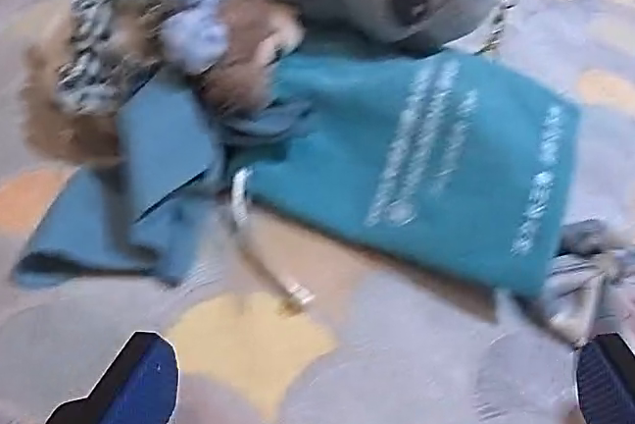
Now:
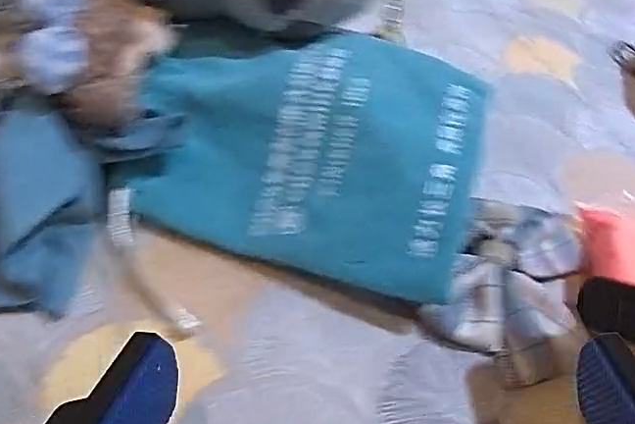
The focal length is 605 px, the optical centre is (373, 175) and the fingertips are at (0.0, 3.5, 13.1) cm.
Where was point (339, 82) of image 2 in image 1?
[452, 93]
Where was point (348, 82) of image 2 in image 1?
[460, 94]
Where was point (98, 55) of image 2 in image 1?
[238, 42]
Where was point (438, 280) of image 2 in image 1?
[535, 277]
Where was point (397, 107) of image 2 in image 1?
[504, 120]
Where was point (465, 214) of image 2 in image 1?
[562, 222]
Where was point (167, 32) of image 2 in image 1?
[296, 30]
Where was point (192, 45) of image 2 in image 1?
[313, 45]
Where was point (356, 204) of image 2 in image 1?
[466, 204]
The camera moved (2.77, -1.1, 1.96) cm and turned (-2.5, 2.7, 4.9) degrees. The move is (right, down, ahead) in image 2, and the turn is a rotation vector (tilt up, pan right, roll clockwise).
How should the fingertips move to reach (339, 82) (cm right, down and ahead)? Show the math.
Same point in image 1: (452, 93)
Lens distortion: small
Without the rotation = (452, 93) rotated by (2.5, -2.7, -4.9) degrees = (415, 61)
Disparity in x = 415 - 339 = 76 px
Pixels from centre = 415 - 373 = 42 px
Depth = (focal length × move right - pixels from centre × move ahead) / disparity = (605 × 2.77 - 42 × 1.96) / 76 = (1675.85 - 82.32) / 76 = 1593.53 / 76 = 21.0 cm
Right of the camera = (x - centre x) × depth / focal length = (339 - 373) × 21.0 / 605 = -1.2 cm
Down from the camera = (y - centre y) × depth / focal length = (82 - 175) × 21.0 / 605 = -3.2 cm
Offset = (right, down, depth) - fingertips = (-1.2, -3.2, 21.0) - (0.0, 3.5, 13.1) = (-1.2, -6.7, 7.9) cm
Between the fingers? no
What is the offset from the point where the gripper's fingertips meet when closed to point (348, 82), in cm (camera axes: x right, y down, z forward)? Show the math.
Same point in image 1: (460, 94)
Lens distortion: small
Without the rotation = (460, 94) rotated by (2.5, -2.7, -4.9) degrees = (423, 62)
Disparity in x = 423 - 348 = 75 px
Pixels from centre = 423 - 373 = 50 px
Depth = (focal length × move right - pixels from centre × move ahead) / disparity = (605 × 2.77 - 50 × 1.96) / 75 = (1675.85 - 98) / 75 = 1577.85 / 75 = 21.0 cm
Right of the camera = (x - centre x) × depth / focal length = (348 - 373) × 21.0 / 605 = -0.9 cm
Down from the camera = (y - centre y) × depth / focal length = (82 - 175) × 21.0 / 605 = -3.2 cm
Offset = (right, down, depth) - fingertips = (-0.9, -3.2, 21.0) - (0.0, 3.5, 13.1) = (-0.9, -6.7, 7.9) cm
Between the fingers? no
